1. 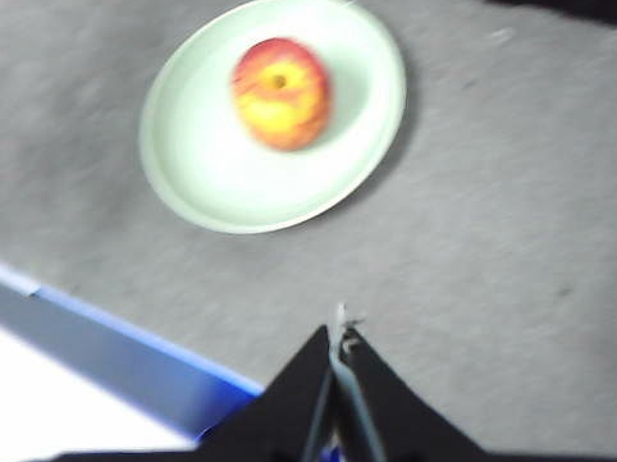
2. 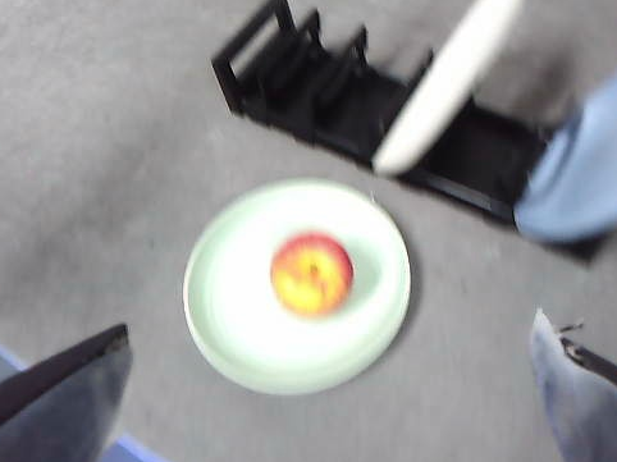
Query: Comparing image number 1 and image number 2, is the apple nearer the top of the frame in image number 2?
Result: no
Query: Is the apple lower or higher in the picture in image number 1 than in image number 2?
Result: higher
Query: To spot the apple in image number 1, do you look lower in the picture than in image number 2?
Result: no
